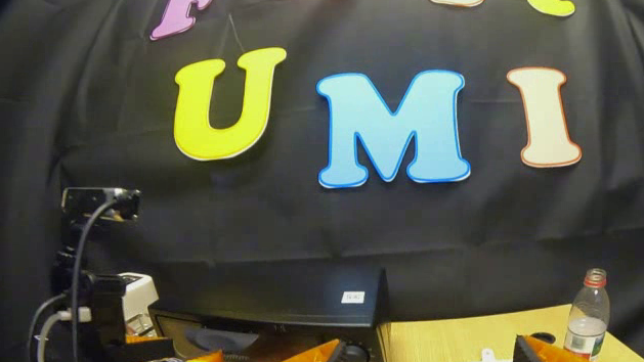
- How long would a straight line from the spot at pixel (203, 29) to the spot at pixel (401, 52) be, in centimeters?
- ~59.7 centimeters
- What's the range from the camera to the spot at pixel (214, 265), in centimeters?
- ~77.6 centimeters
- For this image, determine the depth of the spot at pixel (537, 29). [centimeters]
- ~64.3 centimeters
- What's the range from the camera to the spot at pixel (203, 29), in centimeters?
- ~84.0 centimeters
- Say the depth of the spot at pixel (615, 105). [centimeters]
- ~56.9 centimeters
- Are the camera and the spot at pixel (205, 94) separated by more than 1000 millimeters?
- No
